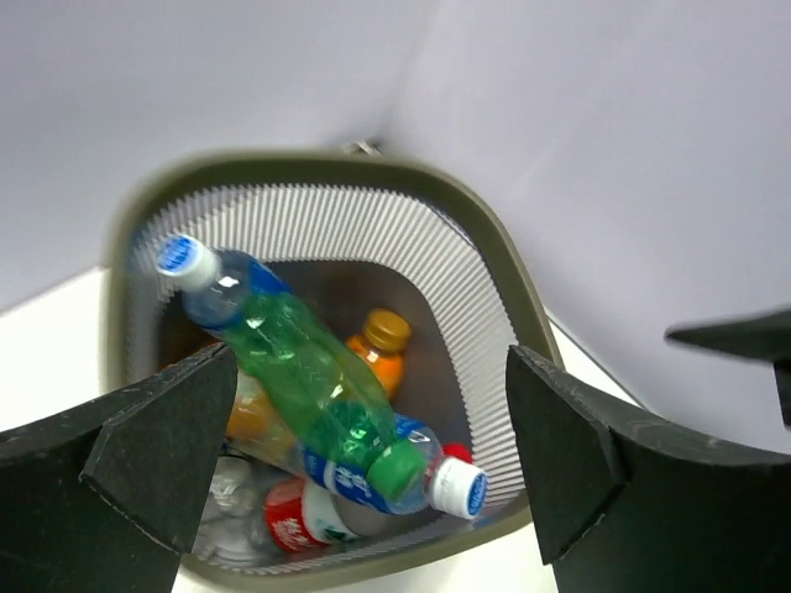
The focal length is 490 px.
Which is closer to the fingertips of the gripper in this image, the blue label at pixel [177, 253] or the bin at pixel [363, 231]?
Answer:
blue label
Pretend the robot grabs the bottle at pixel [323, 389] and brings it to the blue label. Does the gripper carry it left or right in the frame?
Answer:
left
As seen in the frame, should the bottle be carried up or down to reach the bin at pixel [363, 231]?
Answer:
up
